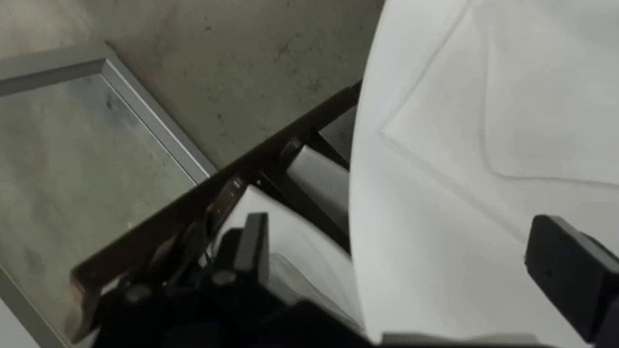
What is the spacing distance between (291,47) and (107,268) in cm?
80.3

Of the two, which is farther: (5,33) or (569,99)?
(5,33)

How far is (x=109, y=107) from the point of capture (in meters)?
1.66

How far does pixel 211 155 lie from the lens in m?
1.52

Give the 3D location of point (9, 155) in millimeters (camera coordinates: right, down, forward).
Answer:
(-1362, -83, 2147)

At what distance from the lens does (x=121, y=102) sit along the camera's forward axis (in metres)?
1.62

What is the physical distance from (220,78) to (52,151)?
1.01 metres

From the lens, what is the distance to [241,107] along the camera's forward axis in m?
1.37

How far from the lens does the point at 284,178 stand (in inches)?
29.71

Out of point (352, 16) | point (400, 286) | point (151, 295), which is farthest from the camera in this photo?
point (352, 16)

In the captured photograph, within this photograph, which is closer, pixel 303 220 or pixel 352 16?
pixel 303 220

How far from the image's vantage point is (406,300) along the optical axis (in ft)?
1.28

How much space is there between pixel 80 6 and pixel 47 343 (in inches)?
75.75

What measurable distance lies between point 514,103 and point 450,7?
70 millimetres

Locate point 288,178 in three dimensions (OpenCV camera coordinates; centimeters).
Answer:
(-3.4, 0.8, 75.8)

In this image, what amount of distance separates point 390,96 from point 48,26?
5.649 ft

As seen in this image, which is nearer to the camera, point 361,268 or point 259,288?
point 259,288

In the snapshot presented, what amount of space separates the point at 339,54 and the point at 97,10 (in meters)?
0.86

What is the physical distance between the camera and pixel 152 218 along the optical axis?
0.61 metres

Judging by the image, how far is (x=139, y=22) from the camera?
1.44 m

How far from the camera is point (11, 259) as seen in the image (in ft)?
8.43

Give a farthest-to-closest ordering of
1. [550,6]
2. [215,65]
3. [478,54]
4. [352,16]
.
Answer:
[215,65] → [352,16] → [478,54] → [550,6]

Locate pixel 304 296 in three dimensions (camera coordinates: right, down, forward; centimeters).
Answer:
(-0.7, 16.9, 65.4)
